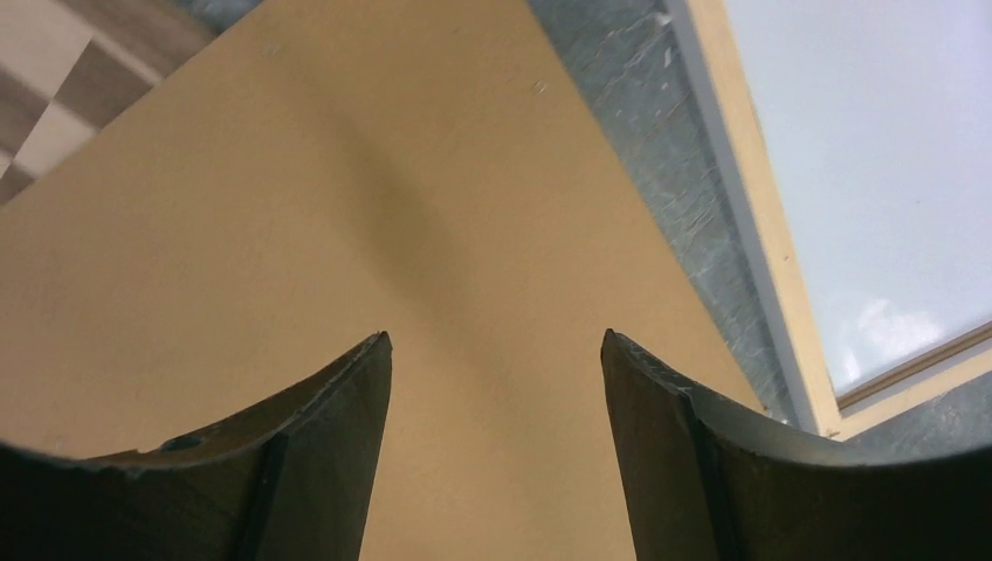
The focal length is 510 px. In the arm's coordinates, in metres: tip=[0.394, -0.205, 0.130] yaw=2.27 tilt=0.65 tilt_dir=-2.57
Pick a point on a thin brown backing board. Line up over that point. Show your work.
Thin brown backing board: pixel (345, 187)
Going straight down, the gripper lands at: (479, 270)
Gap right in the image ≈ -0.058 m
Gap up in the image ≈ 0.041 m
Image right, in the arm's axes = (cos(yaw), sin(yaw)) = (cos(2.27), sin(2.27)) = (-0.644, 0.765)
Image up, in the arm's axes = (-sin(yaw), cos(yaw)) = (-0.765, -0.644)
Move = gap right × image right + gap up × image up = -0.058 × (-0.644, 0.765) + 0.041 × (-0.765, -0.644) = (0.006, -0.071) m
Target = tip + move = (0.394, -0.205) + (0.006, -0.071) = (0.400, -0.276) m
Distance to move = √(0.006² + (-0.071)²) = 0.071 m
Lined up already (within 0.02 m)? 0.071 ≥ 0.02, so no
